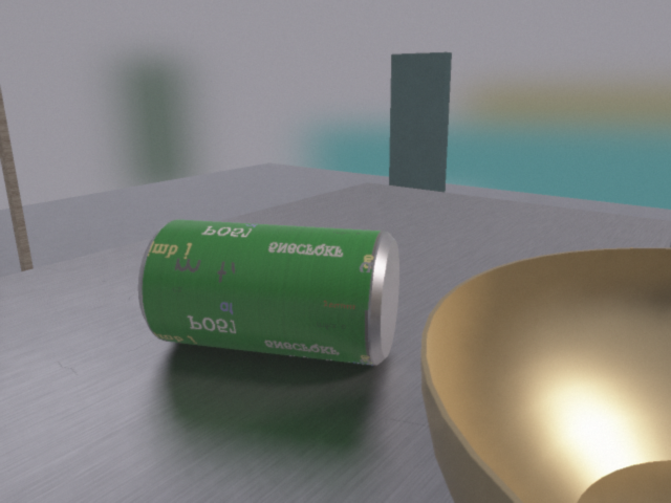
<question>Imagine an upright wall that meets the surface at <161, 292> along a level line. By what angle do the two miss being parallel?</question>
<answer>10 degrees.</answer>
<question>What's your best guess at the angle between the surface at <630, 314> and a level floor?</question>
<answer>68 degrees.</answer>
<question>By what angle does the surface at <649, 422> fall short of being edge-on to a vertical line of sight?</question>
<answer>53 degrees.</answer>
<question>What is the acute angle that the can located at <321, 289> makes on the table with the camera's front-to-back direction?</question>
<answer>75 degrees.</answer>
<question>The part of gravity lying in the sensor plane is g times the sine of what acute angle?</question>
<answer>73 degrees.</answer>
